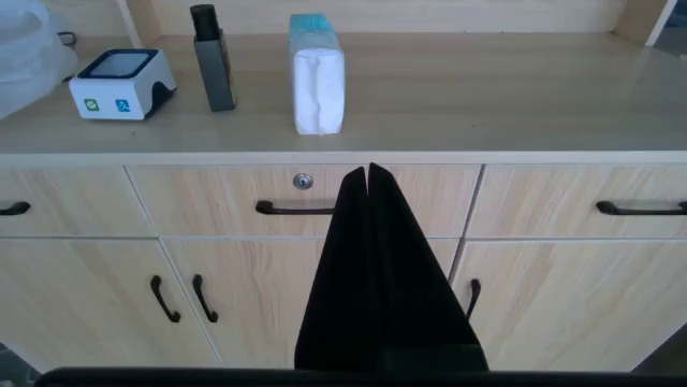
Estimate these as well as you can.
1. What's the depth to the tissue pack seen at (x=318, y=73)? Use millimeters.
About 354 millimeters.
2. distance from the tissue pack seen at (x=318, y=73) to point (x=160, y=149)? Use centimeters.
About 19.5 centimeters.
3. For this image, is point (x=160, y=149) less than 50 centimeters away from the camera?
Yes.
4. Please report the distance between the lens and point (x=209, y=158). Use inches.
About 15.3 inches.
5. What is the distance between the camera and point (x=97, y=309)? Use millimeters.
About 609 millimeters.
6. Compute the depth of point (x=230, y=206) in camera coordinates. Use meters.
About 0.435 meters.
